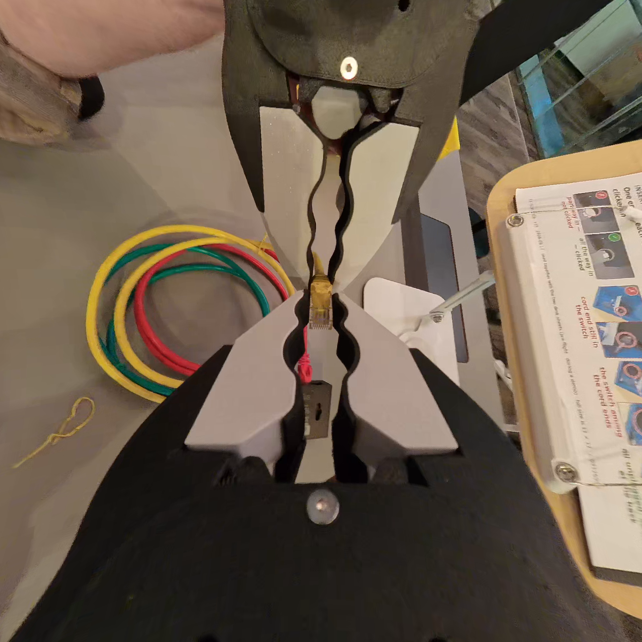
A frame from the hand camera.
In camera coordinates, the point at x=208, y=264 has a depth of 27.4 cm.
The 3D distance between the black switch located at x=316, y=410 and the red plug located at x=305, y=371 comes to 3.8 cm.
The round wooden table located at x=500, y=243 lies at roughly 24.3 cm from the camera.
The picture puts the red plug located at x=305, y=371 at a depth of 26.4 cm.
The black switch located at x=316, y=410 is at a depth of 26.3 cm.
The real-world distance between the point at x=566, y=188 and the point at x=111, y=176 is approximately 42.2 cm.
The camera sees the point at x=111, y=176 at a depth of 26.3 cm.
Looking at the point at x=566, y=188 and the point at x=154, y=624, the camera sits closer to the point at x=154, y=624.
